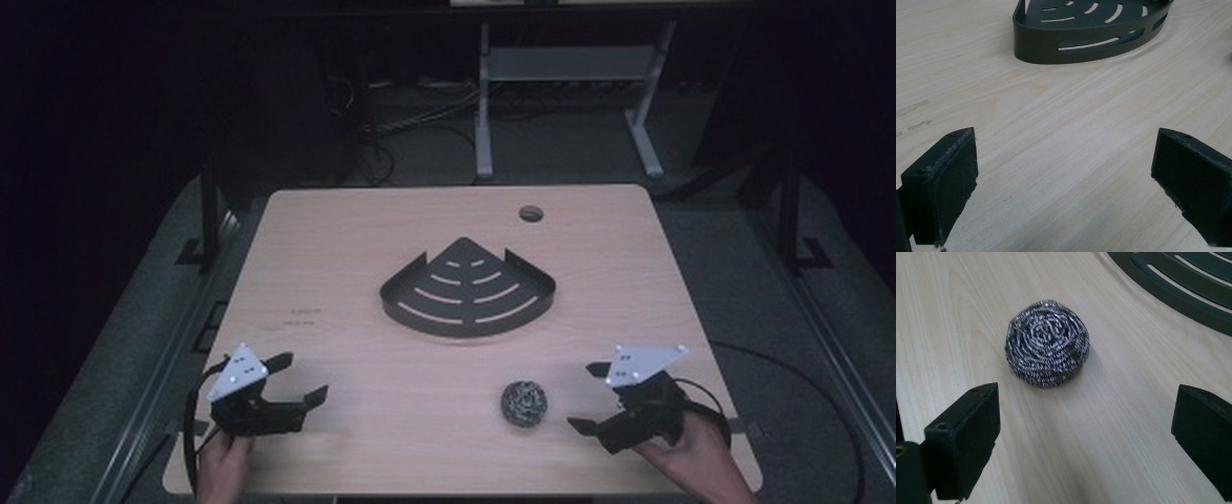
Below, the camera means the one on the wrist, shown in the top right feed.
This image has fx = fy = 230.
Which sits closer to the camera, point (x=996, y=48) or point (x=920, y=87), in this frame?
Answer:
point (x=920, y=87)
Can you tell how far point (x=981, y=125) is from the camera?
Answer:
roughly 0.189 metres
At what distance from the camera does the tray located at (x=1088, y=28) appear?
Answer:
roughly 0.247 metres
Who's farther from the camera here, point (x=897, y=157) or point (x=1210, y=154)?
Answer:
point (x=897, y=157)
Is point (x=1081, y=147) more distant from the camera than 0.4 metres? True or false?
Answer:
false
